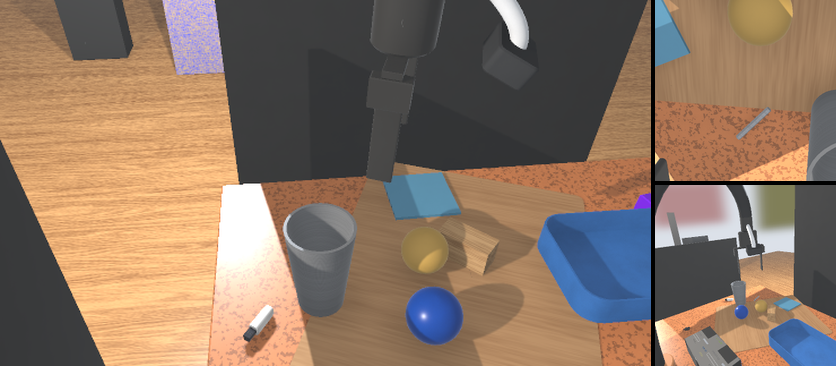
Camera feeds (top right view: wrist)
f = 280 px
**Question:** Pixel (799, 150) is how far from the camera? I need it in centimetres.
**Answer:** approximately 31.3 centimetres

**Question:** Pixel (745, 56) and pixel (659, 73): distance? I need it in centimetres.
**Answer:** approximately 9.1 centimetres

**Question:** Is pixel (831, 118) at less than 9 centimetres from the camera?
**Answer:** no

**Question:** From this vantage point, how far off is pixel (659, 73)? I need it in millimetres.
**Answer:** approximately 298 millimetres

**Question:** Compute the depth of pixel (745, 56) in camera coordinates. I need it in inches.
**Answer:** approximately 10.9 inches

